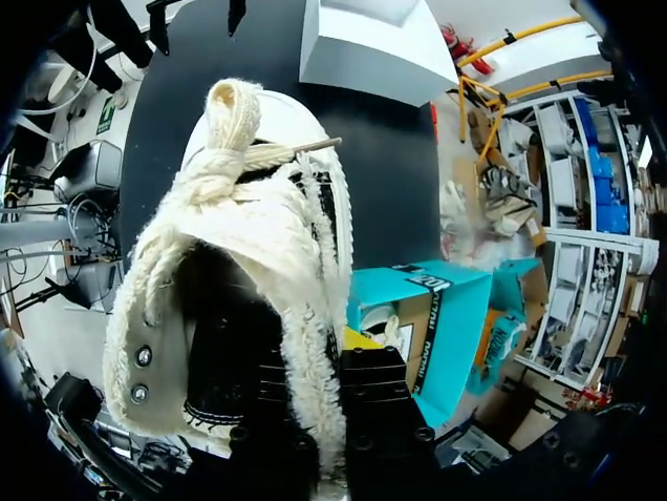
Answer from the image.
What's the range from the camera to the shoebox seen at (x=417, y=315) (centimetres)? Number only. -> 48.1
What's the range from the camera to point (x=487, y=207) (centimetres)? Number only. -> 132.8
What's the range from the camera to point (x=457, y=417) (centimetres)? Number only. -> 170.5
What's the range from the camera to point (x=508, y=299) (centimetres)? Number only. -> 113.7
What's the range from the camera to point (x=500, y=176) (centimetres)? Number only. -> 119.9
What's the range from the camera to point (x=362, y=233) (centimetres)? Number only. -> 41.8
